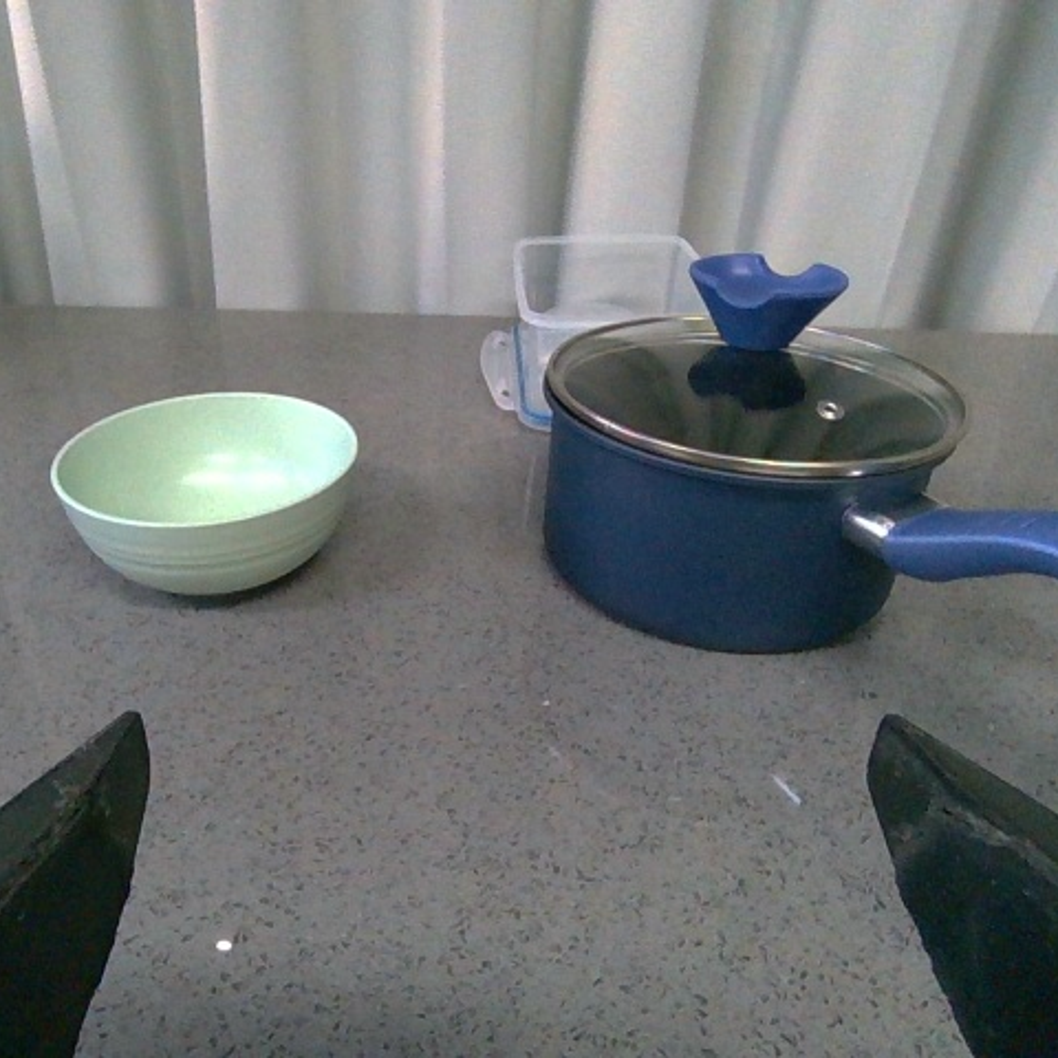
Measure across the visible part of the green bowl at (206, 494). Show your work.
Physical size ≈ 12.1 cm
Edge pixels: (58, 493), (344, 493)
Apparent size = 344 - 58 = 286 px
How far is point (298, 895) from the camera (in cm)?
26.1
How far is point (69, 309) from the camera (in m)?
0.77
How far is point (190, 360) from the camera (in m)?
0.67
